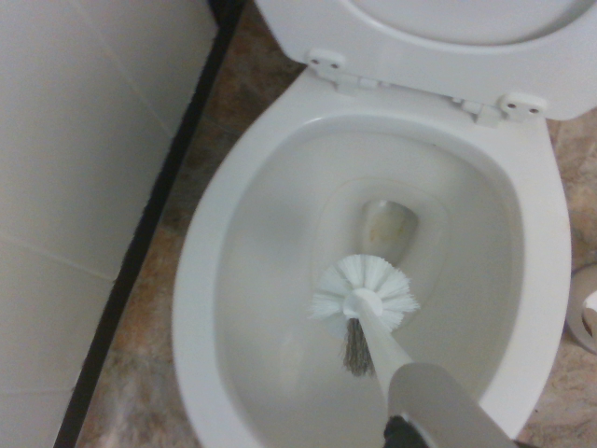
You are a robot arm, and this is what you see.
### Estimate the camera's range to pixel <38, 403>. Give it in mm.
roughly 760mm

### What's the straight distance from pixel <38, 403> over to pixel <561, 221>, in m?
roughly 0.677m

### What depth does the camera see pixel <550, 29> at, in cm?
roughly 41.2cm

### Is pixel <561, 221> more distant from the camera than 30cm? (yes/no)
yes

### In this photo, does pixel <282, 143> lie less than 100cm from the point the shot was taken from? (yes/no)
yes

